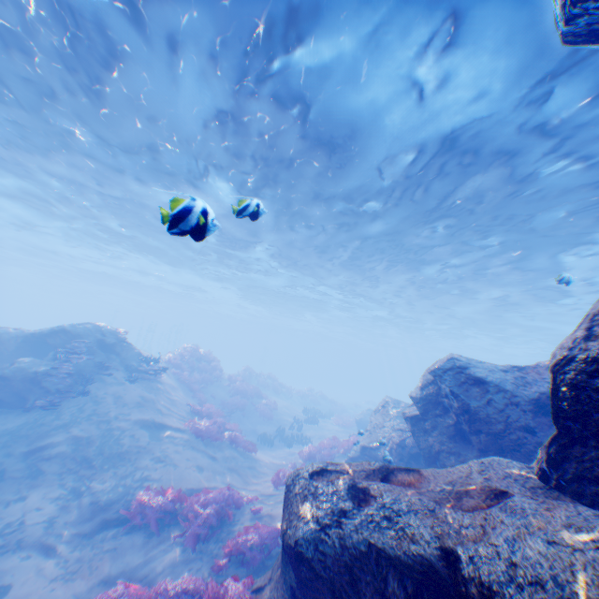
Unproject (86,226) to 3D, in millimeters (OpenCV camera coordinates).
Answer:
(-18251, -6217, 25672)

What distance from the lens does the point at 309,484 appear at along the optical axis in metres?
4.72

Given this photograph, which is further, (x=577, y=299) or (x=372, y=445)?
(x=577, y=299)

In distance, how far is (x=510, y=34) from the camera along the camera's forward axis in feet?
23.4

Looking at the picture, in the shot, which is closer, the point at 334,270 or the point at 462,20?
the point at 462,20

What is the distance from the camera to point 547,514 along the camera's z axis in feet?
8.91

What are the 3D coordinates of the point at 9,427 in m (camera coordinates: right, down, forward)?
(-9.94, 4.38, 10.27)

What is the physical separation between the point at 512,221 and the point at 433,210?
3802mm

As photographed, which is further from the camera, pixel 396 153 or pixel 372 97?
pixel 396 153

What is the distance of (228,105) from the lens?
1054 cm

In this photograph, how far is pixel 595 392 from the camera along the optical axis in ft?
8.95

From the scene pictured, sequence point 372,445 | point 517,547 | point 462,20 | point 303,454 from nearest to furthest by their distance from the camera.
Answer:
point 517,547
point 462,20
point 372,445
point 303,454

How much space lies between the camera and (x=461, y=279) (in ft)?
76.1

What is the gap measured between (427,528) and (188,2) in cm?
1168

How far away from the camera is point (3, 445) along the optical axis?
9391 mm

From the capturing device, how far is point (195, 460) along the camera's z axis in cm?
1122

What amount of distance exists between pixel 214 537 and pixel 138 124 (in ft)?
48.3

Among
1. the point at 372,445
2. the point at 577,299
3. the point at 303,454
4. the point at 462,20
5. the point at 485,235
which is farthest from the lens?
the point at 577,299

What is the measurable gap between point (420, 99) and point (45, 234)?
117 feet

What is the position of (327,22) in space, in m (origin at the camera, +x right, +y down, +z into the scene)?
(0.69, -6.95, 7.52)

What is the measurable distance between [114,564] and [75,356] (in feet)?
28.3

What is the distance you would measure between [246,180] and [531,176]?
12.0m

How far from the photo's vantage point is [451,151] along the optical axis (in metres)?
10.9
